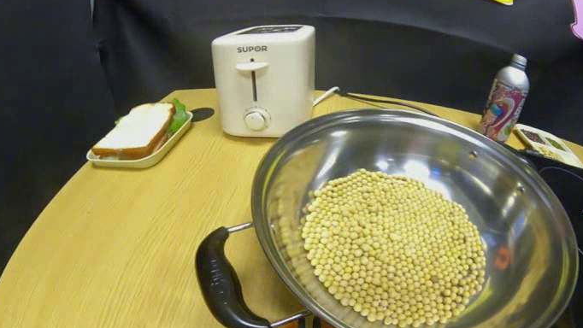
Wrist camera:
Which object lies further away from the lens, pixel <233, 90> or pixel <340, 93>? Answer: pixel <340, 93>
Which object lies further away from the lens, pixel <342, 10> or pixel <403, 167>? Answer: pixel <342, 10>
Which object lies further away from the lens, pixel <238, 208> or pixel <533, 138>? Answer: pixel <533, 138>
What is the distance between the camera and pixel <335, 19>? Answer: 52.9 cm
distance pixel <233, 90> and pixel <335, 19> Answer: 38.5 cm
